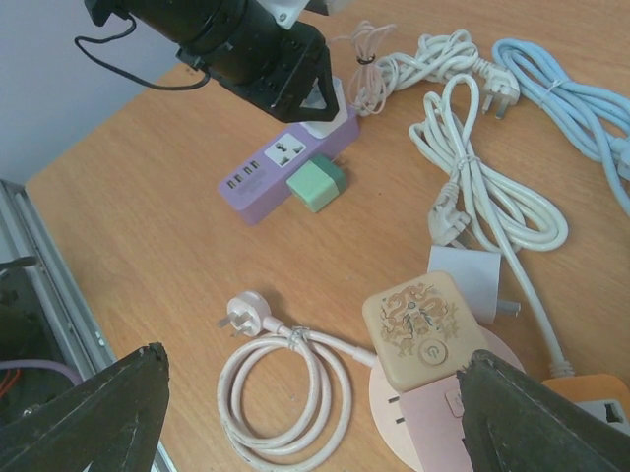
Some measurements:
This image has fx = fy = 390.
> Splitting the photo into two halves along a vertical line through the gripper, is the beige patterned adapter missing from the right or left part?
left
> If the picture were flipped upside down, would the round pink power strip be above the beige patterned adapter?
yes
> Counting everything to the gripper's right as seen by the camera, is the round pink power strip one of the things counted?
yes
